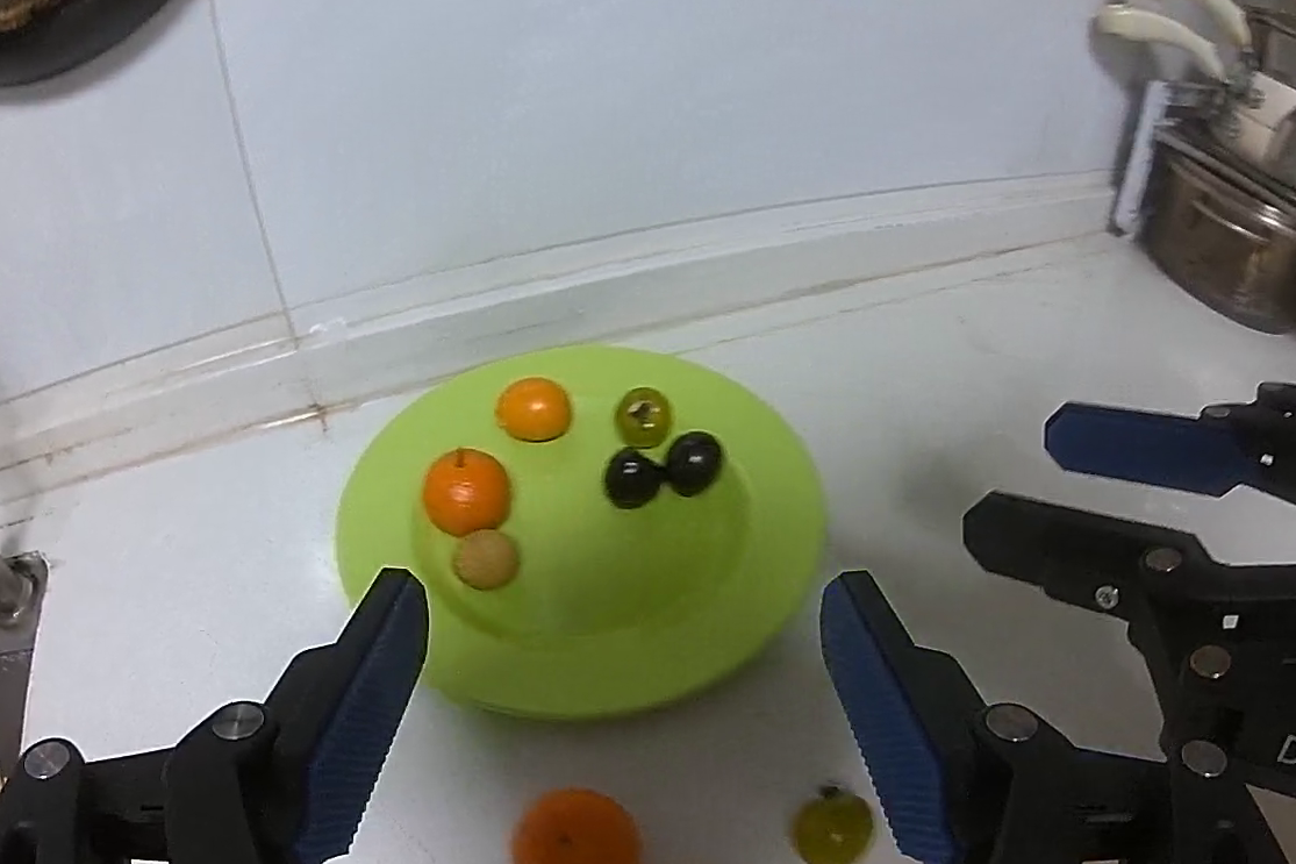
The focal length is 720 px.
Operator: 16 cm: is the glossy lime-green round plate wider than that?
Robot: Yes.
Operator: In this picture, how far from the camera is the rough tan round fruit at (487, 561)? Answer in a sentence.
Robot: The rough tan round fruit at (487, 561) lies at roughly 28.2 cm from the camera.
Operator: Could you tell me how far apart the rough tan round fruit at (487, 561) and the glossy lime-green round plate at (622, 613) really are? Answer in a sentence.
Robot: The actual distance between the rough tan round fruit at (487, 561) and the glossy lime-green round plate at (622, 613) is close to 5.9 cm.
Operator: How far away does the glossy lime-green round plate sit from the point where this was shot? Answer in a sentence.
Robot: The glossy lime-green round plate appears at a camera distance of 28.2 cm.
